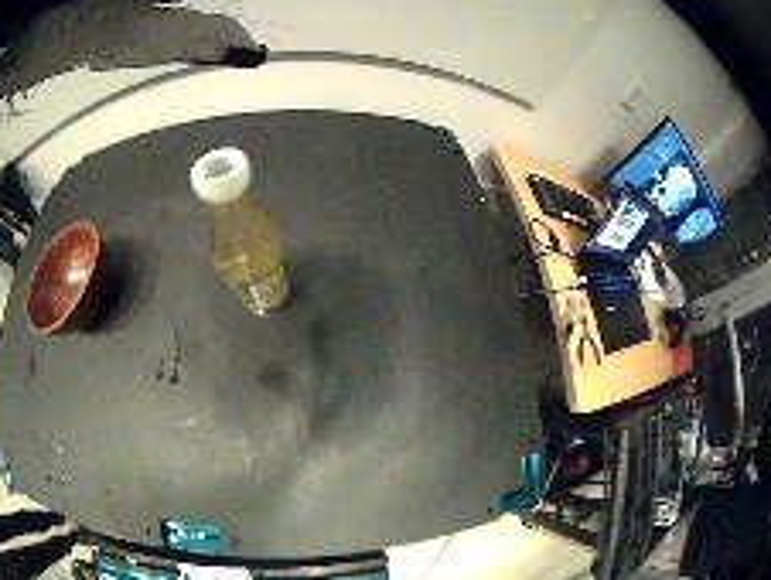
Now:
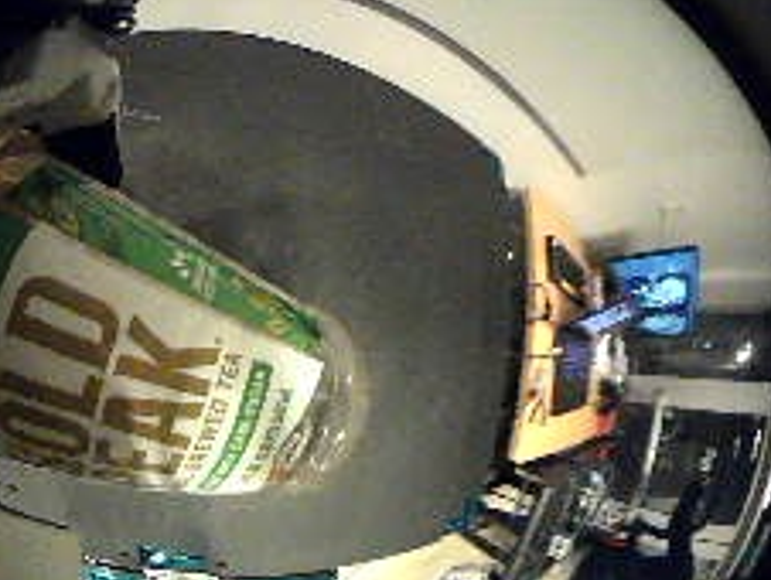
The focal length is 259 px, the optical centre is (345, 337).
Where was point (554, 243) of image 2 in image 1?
[537, 180]
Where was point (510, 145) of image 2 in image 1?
[452, 114]
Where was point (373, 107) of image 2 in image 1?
[316, 132]
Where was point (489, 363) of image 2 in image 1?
[496, 300]
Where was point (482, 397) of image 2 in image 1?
[500, 336]
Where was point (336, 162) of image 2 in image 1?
[292, 178]
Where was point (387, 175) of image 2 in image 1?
[337, 174]
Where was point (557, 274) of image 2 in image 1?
[553, 207]
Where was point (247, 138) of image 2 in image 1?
hidden
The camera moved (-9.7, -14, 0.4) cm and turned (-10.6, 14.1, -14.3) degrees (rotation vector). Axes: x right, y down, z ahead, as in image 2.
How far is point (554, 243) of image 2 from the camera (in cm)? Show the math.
Same point in image 1: (537, 180)
Lens distortion: too large to triangulate
Estimated depth ≈ 58.1 cm
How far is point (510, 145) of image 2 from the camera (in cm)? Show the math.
Same point in image 1: (452, 114)
Lens distortion: too large to triangulate
Estimated depth ≈ 48.1 cm
